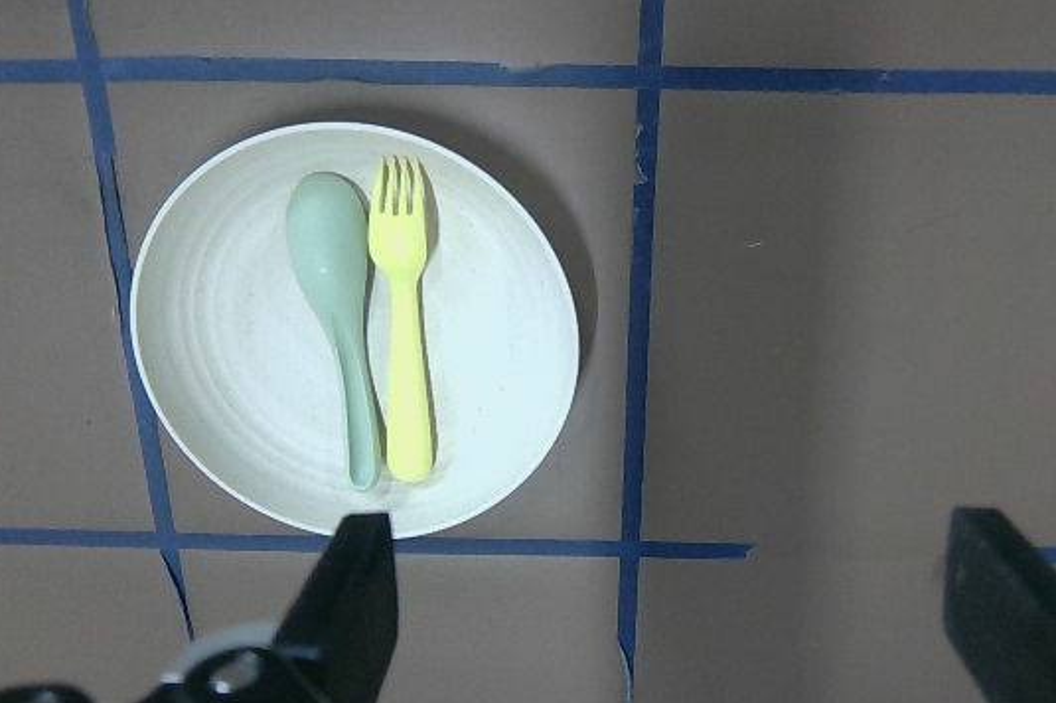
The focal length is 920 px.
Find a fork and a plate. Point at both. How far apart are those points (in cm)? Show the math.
Fork: pixel (399, 224), depth ≈ 40.3 cm
Plate: pixel (233, 356), depth ≈ 44.0 cm
Offset across the image ≈ 10.6 cm
Depth offset = 44.0 − 40.3 = 3.7 cm
Straight-line distance = √(offset across the image² + depth offset²) = √(10.6² + 3.7²) = 11.2 cm
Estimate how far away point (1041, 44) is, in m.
0.39
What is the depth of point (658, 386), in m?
0.45
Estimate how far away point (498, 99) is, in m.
0.40
